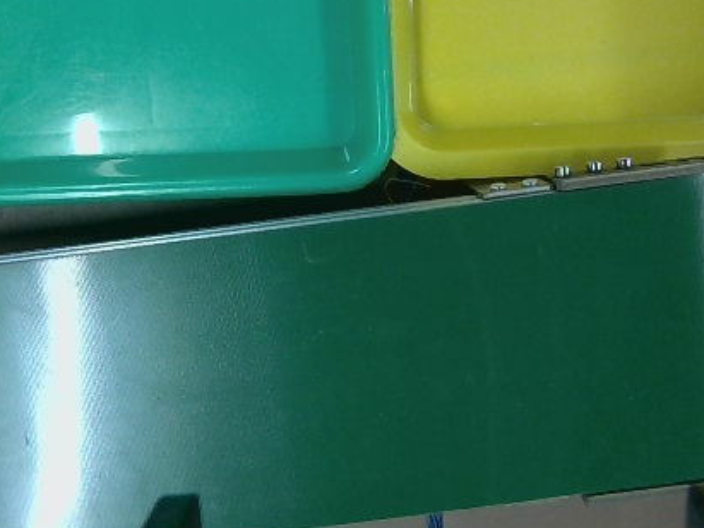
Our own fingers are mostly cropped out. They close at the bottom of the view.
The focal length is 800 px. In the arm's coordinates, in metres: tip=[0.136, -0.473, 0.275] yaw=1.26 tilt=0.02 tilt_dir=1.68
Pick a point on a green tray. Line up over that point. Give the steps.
Green tray: at (131, 2)
Going straight down, the gripper lands at: (400, 297)
Error right in the picture: about -0.133 m
Error up in the picture: about 0.147 m
Picture right, in the arm's axes = (cos(yaw), sin(yaw)) = (cos(1.26), sin(1.26)) = (0.306, 0.952)
Picture up, in the arm's axes = (-sin(yaw), cos(yaw)) = (-0.952, 0.306)
Move = error right * picture right + error up * picture up = -0.133 * (0.306, 0.952) + 0.147 * (-0.952, 0.306) = (-0.181, -0.082) m
New position = tip + move = (0.136, -0.473) + (-0.181, -0.082) = (-0.045, -0.555) m
Distance to move = sqrt((-0.181)^2 + (-0.082)^2) = 0.199 m
Lined up already (within 0.02 m)? 0.199 >= 0.02, so no
